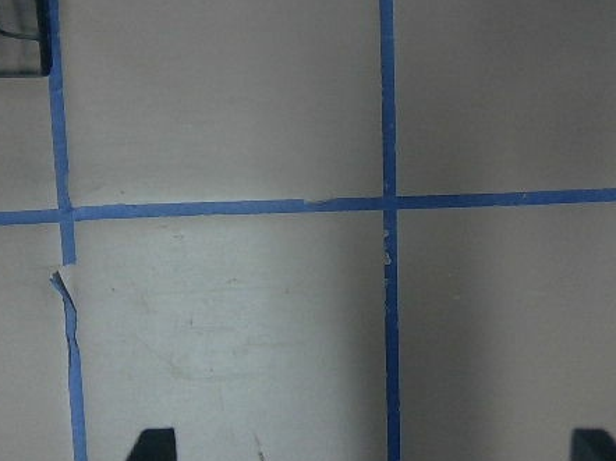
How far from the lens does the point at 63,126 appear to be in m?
0.47

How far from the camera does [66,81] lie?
1.543ft

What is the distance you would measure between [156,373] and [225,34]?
0.26 metres

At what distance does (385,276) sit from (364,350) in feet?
0.20

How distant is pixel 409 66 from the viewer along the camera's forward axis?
470mm

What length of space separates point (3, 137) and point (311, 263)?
24.5 cm

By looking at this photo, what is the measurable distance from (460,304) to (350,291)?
0.279 feet

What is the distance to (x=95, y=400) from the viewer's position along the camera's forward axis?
0.50 m

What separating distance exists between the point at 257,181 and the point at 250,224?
0.108ft

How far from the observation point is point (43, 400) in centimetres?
50.1

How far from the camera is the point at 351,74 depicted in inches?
18.53

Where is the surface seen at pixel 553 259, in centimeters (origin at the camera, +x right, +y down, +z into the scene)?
(18.8, 2.2, 48.9)

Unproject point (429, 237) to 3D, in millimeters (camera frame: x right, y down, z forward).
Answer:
(92, 5, 487)

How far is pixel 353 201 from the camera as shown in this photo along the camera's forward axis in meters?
0.48

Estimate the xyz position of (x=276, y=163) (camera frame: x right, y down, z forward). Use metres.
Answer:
(-0.023, -0.050, 0.479)

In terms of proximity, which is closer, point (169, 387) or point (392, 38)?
point (392, 38)

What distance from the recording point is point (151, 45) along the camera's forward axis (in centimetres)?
46.7

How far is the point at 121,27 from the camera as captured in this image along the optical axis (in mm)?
465

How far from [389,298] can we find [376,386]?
70 mm
